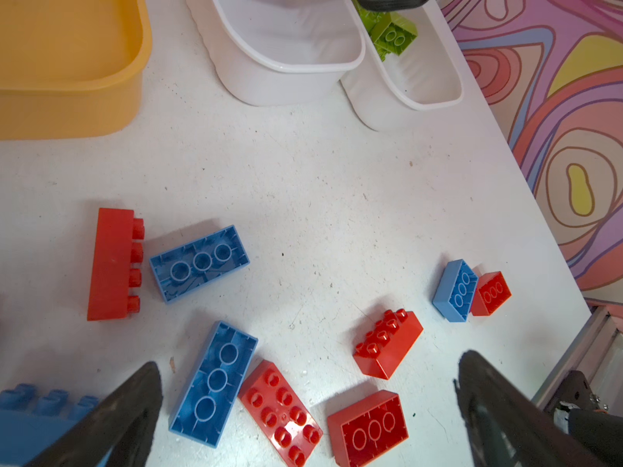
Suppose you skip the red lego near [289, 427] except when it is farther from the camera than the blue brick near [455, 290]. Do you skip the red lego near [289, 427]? Yes.
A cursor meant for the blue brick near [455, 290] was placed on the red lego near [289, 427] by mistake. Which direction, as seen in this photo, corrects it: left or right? Right.
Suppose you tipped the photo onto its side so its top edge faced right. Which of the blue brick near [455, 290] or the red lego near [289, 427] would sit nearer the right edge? The blue brick.
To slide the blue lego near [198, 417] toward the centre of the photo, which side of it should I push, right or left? Left.
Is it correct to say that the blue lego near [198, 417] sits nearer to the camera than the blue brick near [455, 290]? Yes.
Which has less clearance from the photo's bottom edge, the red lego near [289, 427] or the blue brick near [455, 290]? The red lego.
